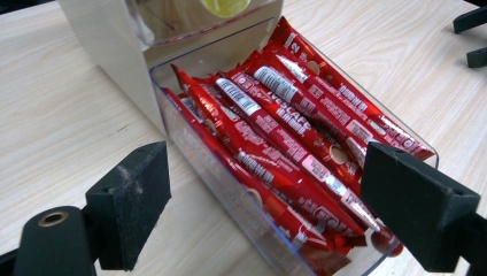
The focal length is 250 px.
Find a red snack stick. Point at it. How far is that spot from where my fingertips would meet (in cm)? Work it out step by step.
Where the fingertips would meet: pixel (264, 154), depth ≈ 11.4 cm
Red snack stick: pixel (271, 167), depth ≈ 13.3 cm
Forward = object depth − fingertip depth = 13.3 − 11.4 = 1.9 cm
Right of the fingertips ≈ 0.5 cm
Down from the fingertips ≈ 0.8 cm
Straight-line distance = √(forward² + right² + down²) = √(1.9² + 0.5² + 0.8²) = 2.1 cm
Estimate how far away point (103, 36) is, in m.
0.17
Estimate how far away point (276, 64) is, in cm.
18.6
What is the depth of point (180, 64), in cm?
16.7
